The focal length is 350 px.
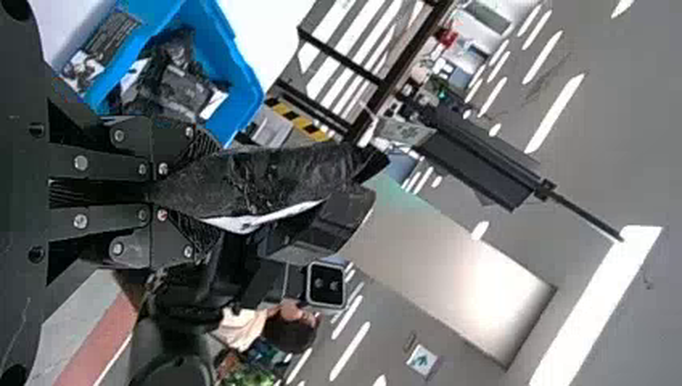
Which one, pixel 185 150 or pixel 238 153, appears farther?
pixel 185 150

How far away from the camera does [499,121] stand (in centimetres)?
629.7

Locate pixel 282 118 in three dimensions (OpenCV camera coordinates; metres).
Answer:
(-0.445, -0.555, 2.624)

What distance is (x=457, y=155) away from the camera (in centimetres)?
194.7

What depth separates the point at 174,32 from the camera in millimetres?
451

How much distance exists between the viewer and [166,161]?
0.493ft

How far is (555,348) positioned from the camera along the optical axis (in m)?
2.17

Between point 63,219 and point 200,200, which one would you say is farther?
point 200,200

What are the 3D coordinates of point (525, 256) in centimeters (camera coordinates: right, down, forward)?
(171.3, 60.6, 322.8)

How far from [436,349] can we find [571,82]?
12.725 ft

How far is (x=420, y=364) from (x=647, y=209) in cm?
250.3

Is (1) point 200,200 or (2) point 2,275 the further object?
(1) point 200,200

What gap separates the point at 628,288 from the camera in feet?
6.65

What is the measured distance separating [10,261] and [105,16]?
380mm

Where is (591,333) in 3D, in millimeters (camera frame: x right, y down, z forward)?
(1478, 843, 2041)

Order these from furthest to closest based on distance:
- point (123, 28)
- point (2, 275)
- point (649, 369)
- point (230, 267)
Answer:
point (649, 369), point (123, 28), point (230, 267), point (2, 275)

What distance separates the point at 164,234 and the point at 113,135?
4.5 centimetres

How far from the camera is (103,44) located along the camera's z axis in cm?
34.9

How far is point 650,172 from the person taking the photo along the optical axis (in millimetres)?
2502

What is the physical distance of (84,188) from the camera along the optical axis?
0.13m

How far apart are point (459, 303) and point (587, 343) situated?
0.79 meters

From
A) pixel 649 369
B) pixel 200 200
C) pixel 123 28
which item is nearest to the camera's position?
pixel 200 200

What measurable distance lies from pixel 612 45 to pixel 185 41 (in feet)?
18.13
